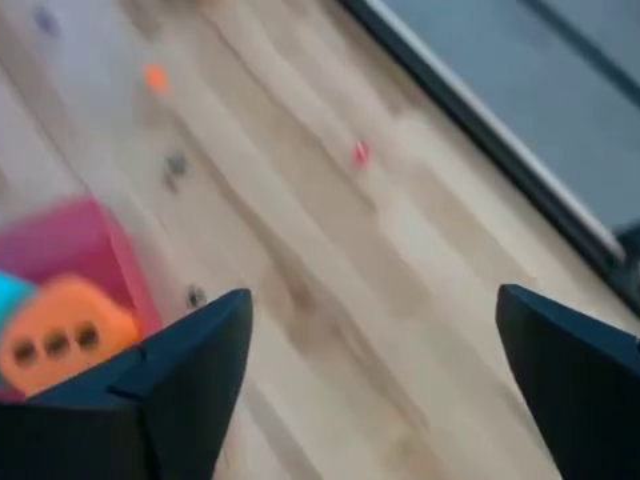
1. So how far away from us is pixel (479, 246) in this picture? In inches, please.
about 16.5 in
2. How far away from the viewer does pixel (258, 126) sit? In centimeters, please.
about 46.3 cm
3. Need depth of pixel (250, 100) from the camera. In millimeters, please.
about 473 mm
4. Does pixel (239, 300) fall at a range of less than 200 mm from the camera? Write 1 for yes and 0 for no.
1
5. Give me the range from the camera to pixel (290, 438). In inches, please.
about 14.7 in
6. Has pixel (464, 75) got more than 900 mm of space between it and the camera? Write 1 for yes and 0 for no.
1
